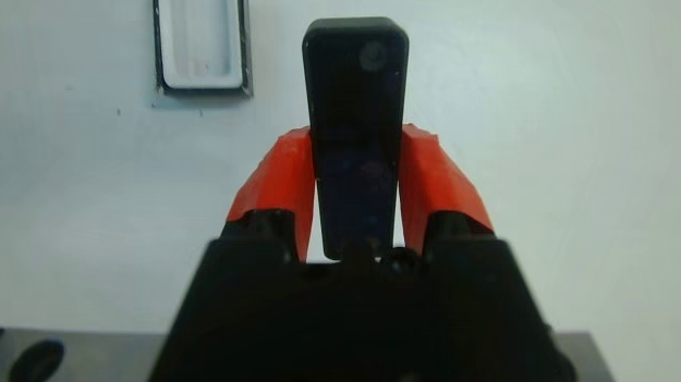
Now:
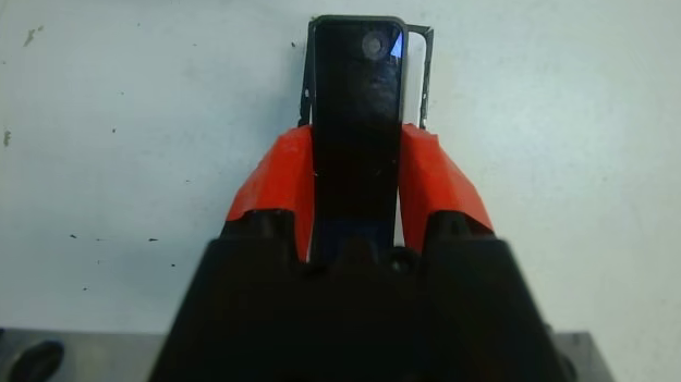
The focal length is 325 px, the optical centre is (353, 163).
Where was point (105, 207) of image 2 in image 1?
[35, 72]
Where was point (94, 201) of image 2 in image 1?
[26, 69]
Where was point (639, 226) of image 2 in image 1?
[421, 45]
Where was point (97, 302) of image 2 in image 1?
[44, 140]
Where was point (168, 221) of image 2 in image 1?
[85, 76]
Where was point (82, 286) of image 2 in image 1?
[30, 131]
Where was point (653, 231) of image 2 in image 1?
[431, 47]
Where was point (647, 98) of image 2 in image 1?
out of view
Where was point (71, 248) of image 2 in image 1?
[16, 105]
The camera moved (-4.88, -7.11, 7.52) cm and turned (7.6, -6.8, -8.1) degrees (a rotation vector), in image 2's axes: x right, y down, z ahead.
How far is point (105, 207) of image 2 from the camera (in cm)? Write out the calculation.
Same point in image 1: (35, 72)
Lens distortion: too large to triangulate
Depth ≈ 14.2 cm
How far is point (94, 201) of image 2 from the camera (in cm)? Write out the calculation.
Same point in image 1: (26, 69)
Lens distortion: too large to triangulate
Depth ≈ 14.2 cm
